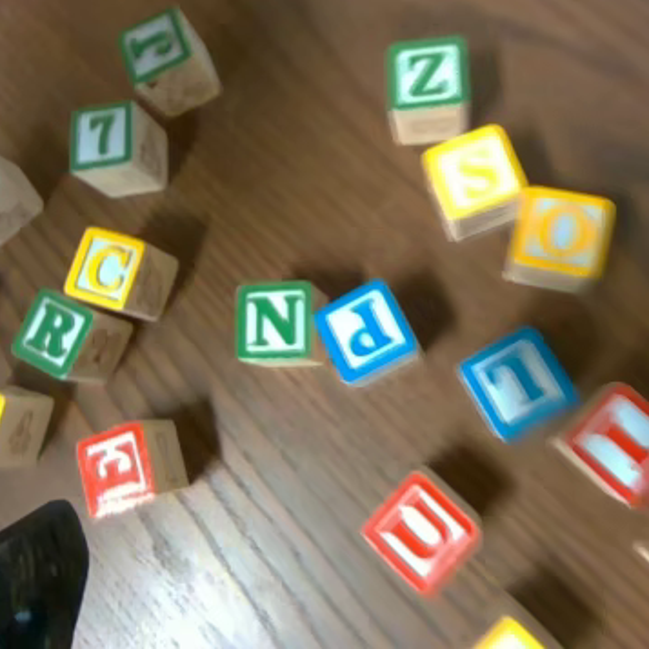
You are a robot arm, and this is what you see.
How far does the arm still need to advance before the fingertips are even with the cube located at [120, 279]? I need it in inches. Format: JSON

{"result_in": 6.0}

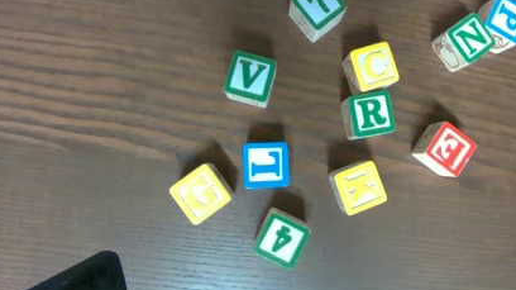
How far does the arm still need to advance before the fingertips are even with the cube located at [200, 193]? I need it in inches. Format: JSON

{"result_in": 6.1}

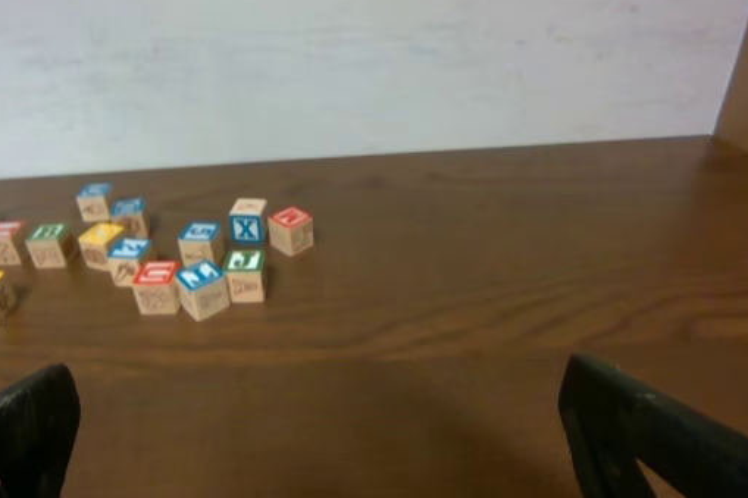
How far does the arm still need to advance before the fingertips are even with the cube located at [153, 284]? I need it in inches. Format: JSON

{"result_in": 9.4}

